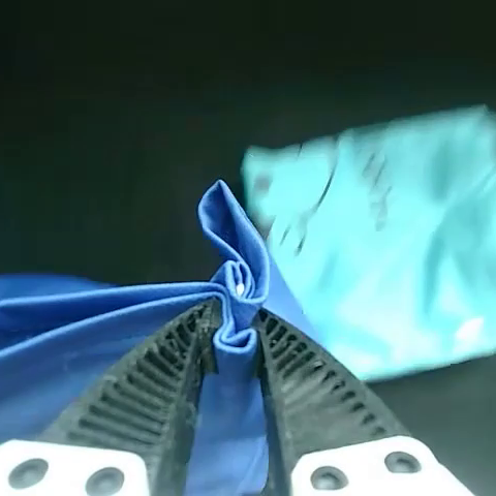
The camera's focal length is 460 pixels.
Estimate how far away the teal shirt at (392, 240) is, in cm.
31.6
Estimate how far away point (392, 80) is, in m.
0.35
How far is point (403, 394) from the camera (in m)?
0.30
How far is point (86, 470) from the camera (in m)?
0.07
